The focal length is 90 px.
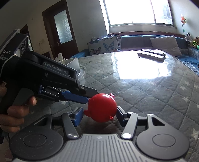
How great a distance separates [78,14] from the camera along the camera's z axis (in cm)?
161.2

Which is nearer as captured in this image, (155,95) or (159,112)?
(159,112)

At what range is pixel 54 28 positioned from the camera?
2098mm

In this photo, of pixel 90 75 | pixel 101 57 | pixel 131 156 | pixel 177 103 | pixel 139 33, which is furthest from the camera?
pixel 139 33

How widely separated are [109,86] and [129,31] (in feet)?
8.081

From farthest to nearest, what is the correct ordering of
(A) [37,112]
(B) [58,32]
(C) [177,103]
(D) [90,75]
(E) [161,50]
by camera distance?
1. (B) [58,32]
2. (E) [161,50]
3. (D) [90,75]
4. (A) [37,112]
5. (C) [177,103]

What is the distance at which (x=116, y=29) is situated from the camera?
2.154 m

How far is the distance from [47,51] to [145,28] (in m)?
2.856

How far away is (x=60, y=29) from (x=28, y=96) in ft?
9.335

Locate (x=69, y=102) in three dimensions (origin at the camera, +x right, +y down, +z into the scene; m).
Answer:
(-0.080, 0.041, 0.234)

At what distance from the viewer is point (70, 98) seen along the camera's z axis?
18.0 cm

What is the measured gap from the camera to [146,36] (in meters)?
1.499

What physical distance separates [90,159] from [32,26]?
3425 mm

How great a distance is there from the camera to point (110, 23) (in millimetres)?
2226

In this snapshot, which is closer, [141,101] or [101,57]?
[141,101]

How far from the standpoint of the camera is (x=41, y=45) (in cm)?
219.5

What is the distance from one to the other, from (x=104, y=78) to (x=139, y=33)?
220.4cm

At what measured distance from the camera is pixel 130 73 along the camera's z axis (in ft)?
0.985

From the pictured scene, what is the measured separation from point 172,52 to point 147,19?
144.1cm

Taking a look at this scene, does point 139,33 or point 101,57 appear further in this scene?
point 139,33

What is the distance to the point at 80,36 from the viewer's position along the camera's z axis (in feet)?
6.286

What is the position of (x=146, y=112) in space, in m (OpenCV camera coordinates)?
(0.090, 0.048, 0.154)

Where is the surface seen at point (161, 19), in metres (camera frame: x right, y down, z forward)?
(1.823, -1.965, 1.670)
